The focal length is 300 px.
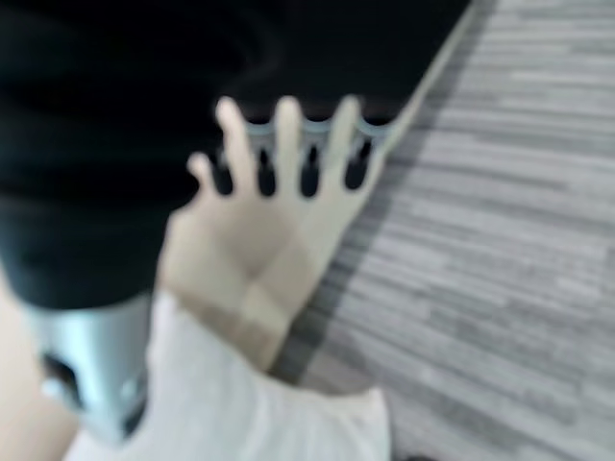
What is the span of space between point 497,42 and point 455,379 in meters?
0.973

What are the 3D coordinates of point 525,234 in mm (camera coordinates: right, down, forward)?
(439, -20, 576)

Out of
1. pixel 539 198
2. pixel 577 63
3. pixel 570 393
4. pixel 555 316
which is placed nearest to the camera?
pixel 570 393

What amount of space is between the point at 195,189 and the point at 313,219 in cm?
44.0

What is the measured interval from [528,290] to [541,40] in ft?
2.559

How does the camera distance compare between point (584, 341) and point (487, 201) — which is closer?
point (584, 341)

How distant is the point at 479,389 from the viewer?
467 mm

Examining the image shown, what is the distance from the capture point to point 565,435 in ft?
1.326

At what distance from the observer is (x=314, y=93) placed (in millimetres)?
77

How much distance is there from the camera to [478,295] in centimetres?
54.5

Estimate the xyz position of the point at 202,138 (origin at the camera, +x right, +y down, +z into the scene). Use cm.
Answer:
(-1.9, -2.3, 6.5)

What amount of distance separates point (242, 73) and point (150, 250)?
0.043 metres

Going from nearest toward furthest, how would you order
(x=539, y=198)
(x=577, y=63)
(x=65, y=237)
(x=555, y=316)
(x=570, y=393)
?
(x=65, y=237) < (x=570, y=393) < (x=555, y=316) < (x=539, y=198) < (x=577, y=63)

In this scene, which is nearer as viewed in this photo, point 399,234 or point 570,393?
point 570,393

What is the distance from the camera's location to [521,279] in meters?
0.536

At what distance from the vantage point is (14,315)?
26.8 cm

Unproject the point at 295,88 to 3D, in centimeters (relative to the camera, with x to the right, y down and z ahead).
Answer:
(0.1, -3.9, 7.5)

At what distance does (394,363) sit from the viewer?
0.527 metres

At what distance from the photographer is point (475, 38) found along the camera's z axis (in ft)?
3.078

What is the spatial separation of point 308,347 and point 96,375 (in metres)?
0.547

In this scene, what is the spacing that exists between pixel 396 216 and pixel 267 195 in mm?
597

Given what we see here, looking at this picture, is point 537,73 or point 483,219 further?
point 537,73

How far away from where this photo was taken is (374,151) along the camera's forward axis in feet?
0.381
